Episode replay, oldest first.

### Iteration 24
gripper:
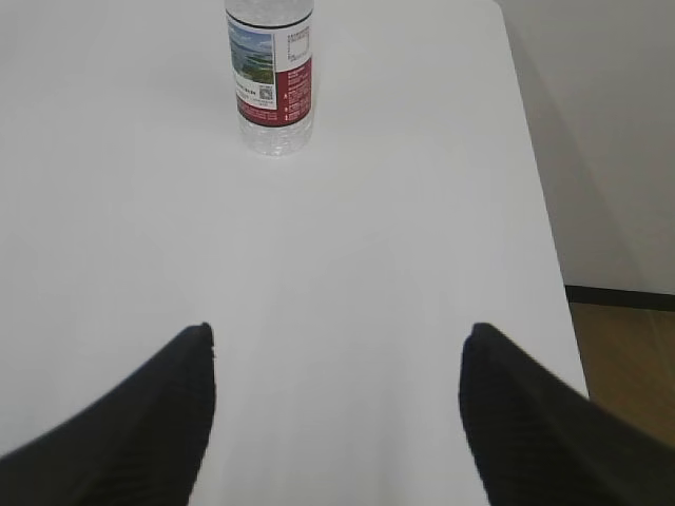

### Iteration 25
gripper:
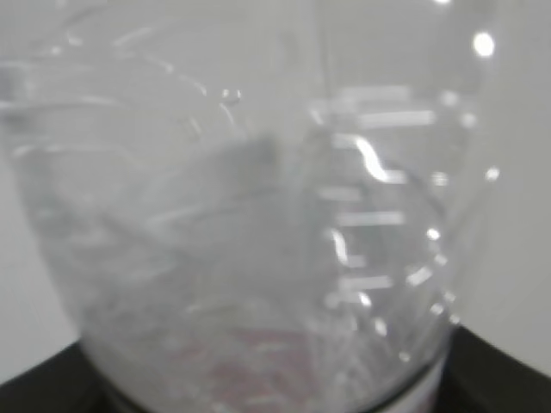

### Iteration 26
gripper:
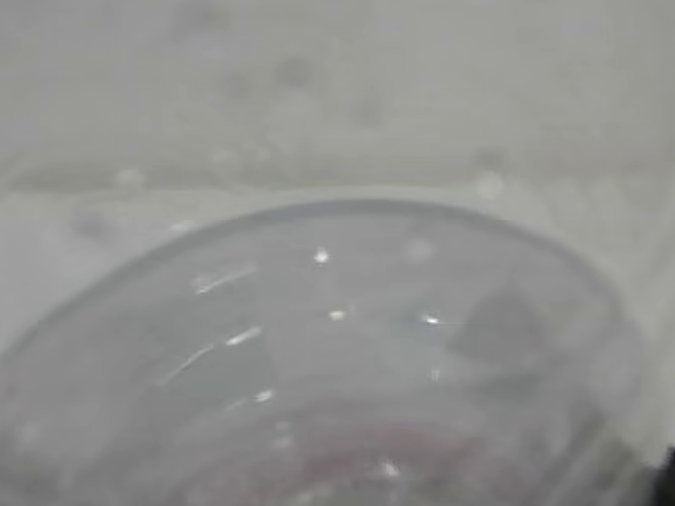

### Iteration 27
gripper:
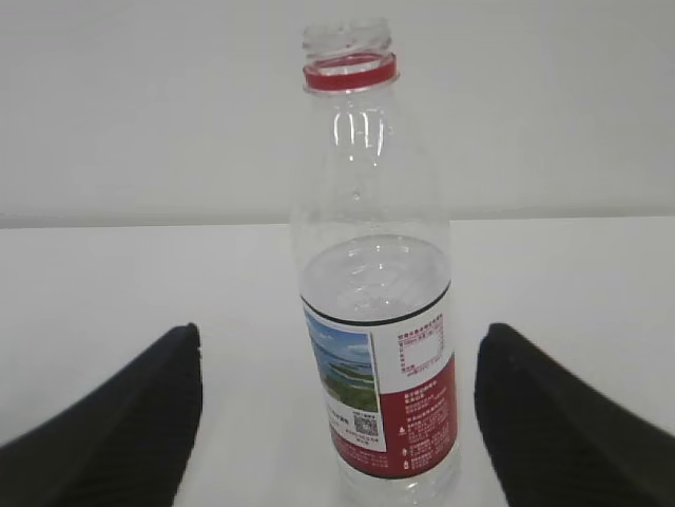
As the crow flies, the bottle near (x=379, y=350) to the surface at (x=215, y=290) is 28 cm.
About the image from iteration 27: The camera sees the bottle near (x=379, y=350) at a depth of 19 cm.
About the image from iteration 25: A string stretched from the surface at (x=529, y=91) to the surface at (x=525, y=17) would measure 6 cm.
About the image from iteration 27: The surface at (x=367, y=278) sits 18 cm from the camera.
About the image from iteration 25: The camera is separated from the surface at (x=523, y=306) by 26 cm.
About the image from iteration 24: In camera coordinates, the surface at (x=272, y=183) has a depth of 44 cm.
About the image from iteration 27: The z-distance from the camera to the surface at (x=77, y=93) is 51 cm.
